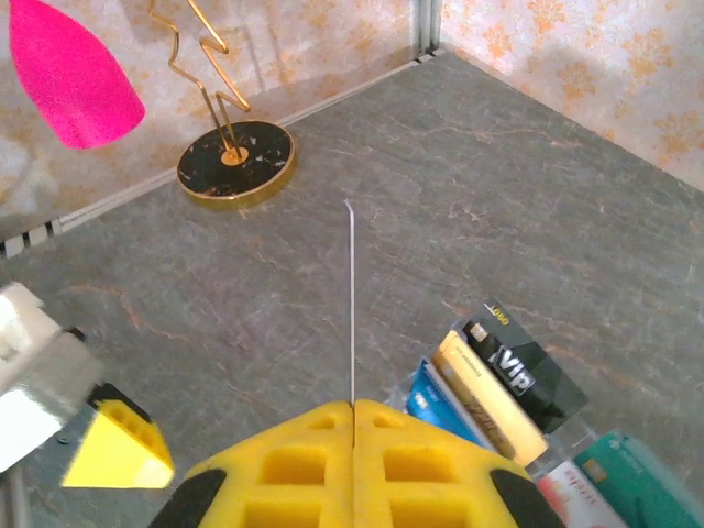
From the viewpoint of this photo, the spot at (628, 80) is 19 inches away.
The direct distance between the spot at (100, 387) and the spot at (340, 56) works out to 24 inches.
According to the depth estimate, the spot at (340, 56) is 27 inches from the camera.
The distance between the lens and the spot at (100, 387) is 10 inches.
